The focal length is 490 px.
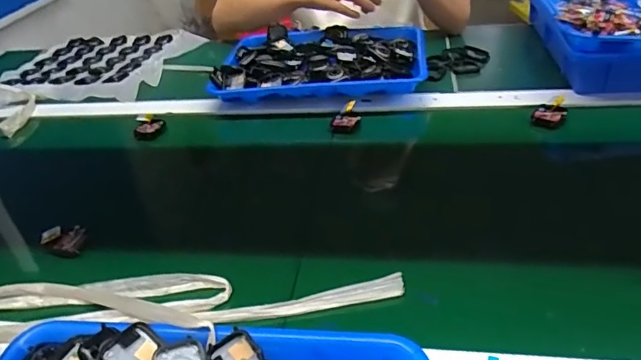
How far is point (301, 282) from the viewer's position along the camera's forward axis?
45.9cm

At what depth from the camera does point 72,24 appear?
197.1cm

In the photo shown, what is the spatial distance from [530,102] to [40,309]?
0.63 metres

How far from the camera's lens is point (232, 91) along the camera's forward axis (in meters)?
0.73

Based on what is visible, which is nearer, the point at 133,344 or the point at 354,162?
the point at 133,344

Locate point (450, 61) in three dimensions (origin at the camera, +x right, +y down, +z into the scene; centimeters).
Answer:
(21.1, -19.3, 78.9)

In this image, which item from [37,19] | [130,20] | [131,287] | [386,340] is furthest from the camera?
[130,20]

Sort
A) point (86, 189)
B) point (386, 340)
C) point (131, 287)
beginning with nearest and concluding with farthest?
point (386, 340)
point (131, 287)
point (86, 189)

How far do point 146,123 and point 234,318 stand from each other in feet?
1.32

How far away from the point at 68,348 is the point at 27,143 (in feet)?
1.66

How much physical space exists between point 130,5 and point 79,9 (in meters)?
0.28

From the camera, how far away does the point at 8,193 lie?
3.070 feet

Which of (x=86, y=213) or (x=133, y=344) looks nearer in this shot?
(x=133, y=344)

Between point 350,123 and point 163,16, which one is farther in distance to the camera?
point 163,16

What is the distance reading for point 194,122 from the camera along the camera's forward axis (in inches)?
29.05

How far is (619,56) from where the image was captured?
629 mm

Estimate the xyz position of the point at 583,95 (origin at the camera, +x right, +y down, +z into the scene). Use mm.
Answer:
(361, -116, 669)

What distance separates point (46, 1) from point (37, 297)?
1692 millimetres

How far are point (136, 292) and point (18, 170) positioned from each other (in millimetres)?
638

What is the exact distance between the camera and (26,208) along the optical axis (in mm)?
970

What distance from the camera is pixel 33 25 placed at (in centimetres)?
179.8

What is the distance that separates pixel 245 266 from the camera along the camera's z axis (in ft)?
1.71

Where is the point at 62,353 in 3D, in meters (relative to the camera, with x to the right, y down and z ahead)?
(-0.200, 0.135, 0.377)
